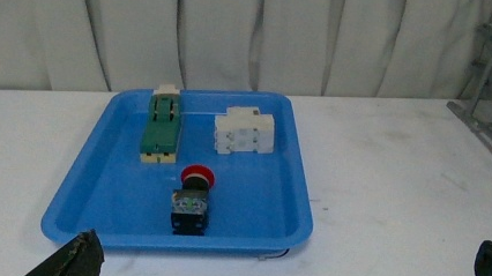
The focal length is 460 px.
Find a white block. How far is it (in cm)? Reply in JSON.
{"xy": [246, 133], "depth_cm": 60.2}
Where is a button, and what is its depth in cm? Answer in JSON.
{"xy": [193, 200], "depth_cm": 47.6}
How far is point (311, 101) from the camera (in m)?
0.754
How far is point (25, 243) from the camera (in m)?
0.463
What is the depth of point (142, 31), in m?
0.688
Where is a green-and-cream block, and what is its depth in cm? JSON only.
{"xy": [161, 125], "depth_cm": 62.4}
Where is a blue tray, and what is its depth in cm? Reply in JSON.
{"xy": [101, 202], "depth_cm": 52.3}
